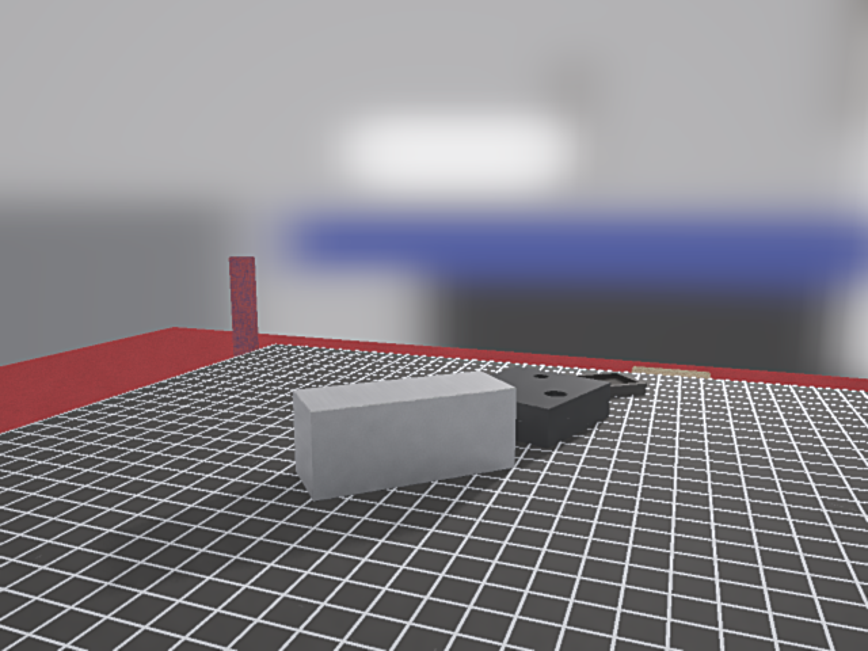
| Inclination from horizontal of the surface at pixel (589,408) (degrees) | 90 |
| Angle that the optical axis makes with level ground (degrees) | 10 |
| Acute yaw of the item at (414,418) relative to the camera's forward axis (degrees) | 67 |
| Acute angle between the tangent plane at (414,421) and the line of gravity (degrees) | 0 |
